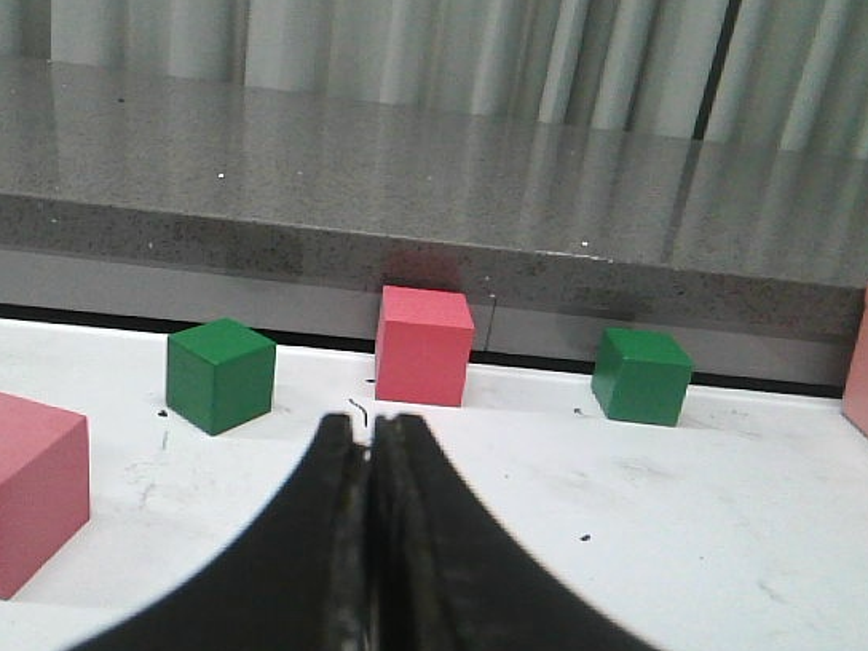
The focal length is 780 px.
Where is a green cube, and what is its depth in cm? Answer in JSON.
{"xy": [222, 362], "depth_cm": 45.4}
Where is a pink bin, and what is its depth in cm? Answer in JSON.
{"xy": [867, 391], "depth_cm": 55.7}
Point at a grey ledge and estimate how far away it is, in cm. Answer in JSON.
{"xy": [34, 182], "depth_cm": 57.2}
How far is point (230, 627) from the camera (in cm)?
6.3
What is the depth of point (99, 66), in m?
1.121
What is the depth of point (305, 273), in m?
0.572
